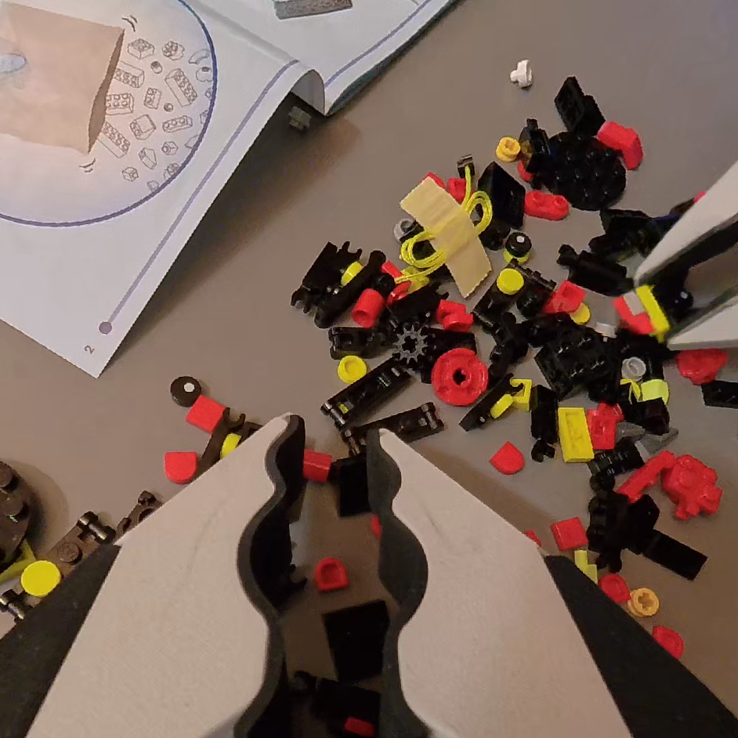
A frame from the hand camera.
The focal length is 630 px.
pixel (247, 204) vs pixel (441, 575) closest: pixel (441, 575)
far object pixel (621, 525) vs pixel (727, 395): pixel (727, 395)
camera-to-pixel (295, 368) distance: 18.0 cm
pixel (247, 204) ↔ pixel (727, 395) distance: 16.1 cm
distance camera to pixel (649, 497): 18.0 cm
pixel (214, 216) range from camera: 19.9 cm
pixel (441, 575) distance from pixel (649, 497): 11.6 cm
